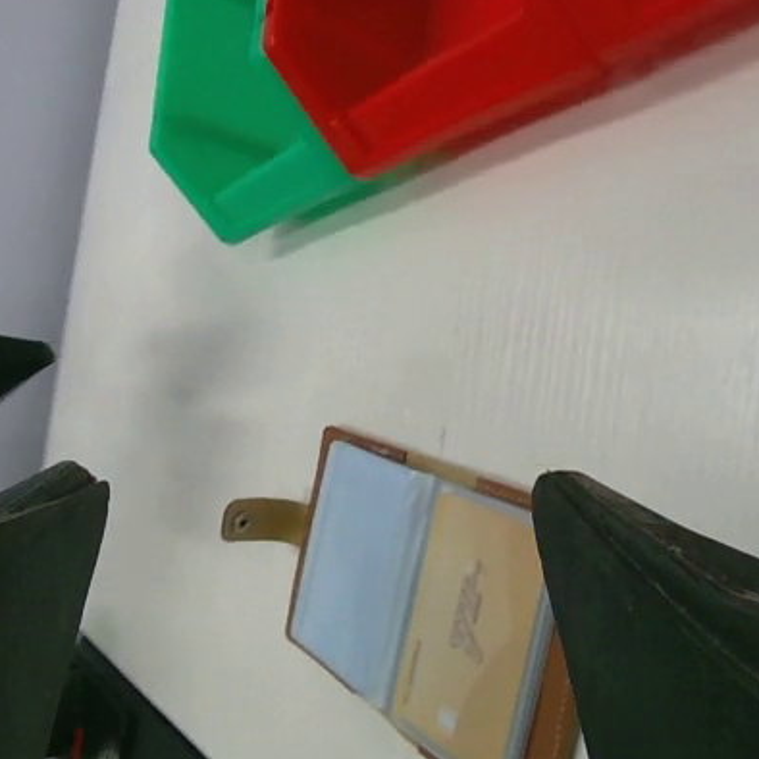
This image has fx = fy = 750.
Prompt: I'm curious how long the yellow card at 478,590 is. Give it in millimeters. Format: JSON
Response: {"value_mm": 87}

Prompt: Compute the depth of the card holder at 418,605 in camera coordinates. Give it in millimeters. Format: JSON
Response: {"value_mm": 282}

